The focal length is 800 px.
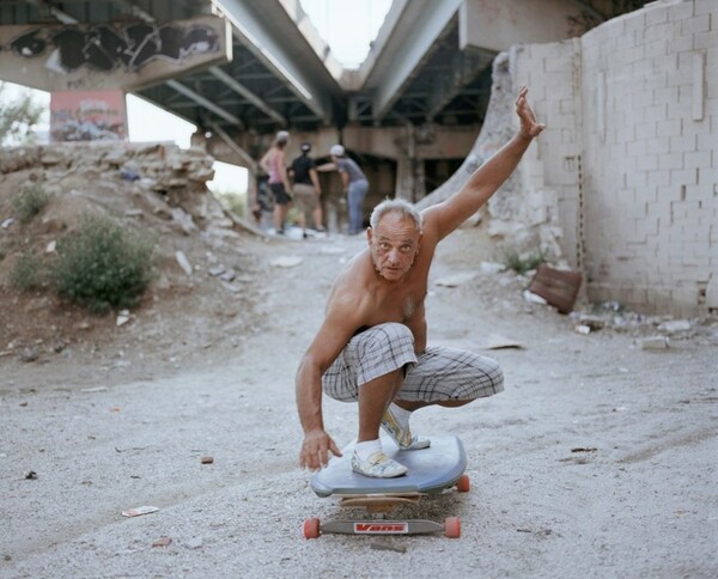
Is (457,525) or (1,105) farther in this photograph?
(1,105)

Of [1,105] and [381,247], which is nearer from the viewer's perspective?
[381,247]

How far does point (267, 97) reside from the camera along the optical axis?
2323 cm

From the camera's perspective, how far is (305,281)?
34.7 feet

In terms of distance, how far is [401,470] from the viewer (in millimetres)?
3137

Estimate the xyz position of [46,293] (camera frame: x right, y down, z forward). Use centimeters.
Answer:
(-357, 5, 912)

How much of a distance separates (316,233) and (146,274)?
620cm

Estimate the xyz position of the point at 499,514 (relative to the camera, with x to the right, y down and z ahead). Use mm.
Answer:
(566, 909, 3223)

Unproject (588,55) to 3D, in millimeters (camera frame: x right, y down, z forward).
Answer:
(2907, -2968, 10148)

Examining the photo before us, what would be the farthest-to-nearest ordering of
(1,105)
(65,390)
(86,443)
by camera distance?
(1,105), (65,390), (86,443)

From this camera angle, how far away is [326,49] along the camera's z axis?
20.7 metres

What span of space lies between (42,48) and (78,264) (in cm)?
886

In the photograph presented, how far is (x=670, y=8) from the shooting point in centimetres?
892

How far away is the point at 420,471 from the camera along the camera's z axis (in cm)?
319

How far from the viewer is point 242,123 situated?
87.5ft

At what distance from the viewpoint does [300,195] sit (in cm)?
1425

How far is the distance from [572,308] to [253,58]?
11777mm

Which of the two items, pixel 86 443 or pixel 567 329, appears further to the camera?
pixel 567 329

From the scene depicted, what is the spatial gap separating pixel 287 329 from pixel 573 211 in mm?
4131

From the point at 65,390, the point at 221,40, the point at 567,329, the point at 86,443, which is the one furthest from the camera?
the point at 221,40

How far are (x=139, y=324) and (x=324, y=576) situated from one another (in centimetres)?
676

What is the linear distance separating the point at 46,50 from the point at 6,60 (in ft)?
2.89

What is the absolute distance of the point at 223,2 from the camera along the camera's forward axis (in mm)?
14289
